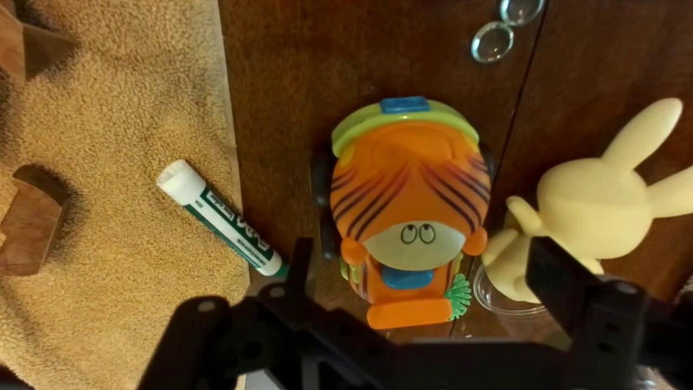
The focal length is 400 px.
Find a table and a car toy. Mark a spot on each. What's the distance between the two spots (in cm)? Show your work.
Table: at (282, 81), depth ≈ 18.9 cm
Car toy: at (409, 190), depth ≈ 17.0 cm
Offset in the image plane ≈ 7.8 cm
Depth offset = 18.9 - 17.0 = 1.9 cm
Distance = √(offset in the image plane² + depth offset²) = √(7.8² + 1.9²) = 8.0 cm
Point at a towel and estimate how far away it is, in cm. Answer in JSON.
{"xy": [135, 119], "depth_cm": 19.6}
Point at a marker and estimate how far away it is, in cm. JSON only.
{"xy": [222, 216], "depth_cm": 22.2}
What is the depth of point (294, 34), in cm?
17.6
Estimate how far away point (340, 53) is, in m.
0.183
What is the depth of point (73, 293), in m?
0.271
